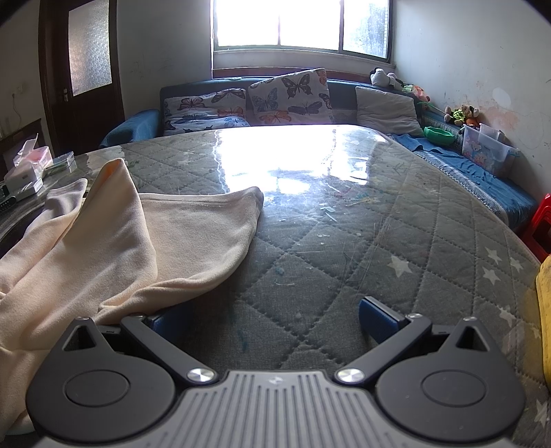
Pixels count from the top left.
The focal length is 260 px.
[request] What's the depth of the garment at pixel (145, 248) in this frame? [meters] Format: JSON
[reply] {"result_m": 0.17}
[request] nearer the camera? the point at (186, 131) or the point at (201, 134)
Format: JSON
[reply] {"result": "point at (201, 134)"}
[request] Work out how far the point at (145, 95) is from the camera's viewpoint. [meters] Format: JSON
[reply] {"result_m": 1.65}
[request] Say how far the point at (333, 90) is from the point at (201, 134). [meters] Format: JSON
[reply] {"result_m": 1.78}
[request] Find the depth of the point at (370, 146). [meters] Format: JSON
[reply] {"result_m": 0.44}
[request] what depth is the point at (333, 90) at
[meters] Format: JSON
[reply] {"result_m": 1.81}
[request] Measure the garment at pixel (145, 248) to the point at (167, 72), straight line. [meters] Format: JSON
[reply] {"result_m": 2.10}
